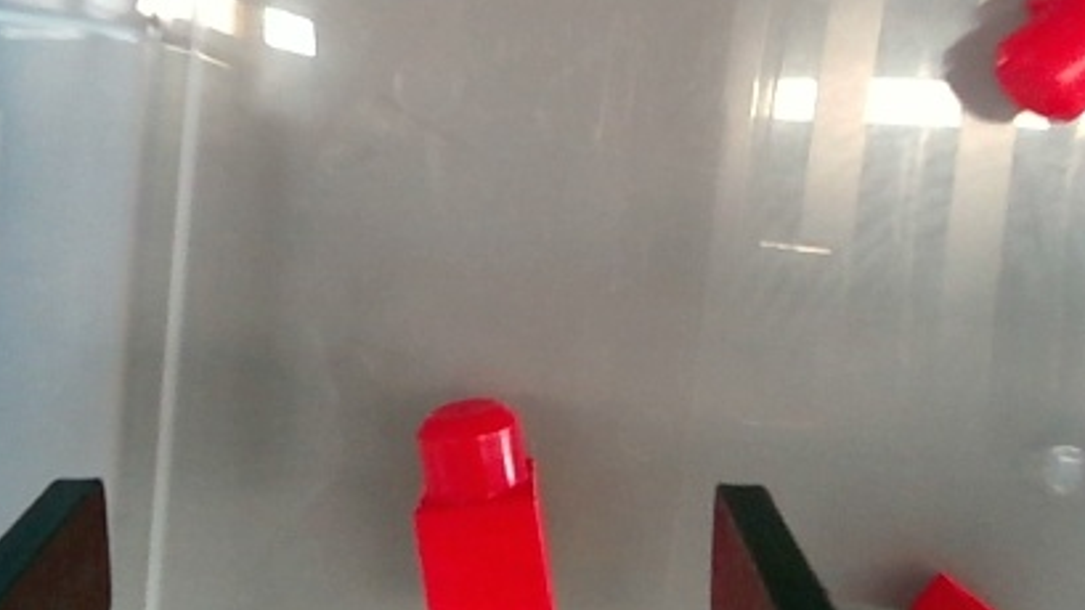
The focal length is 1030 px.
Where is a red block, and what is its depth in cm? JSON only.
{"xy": [484, 531], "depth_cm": 25.1}
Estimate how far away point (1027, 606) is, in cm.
27.9
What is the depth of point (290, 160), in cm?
28.5
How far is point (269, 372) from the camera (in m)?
0.29
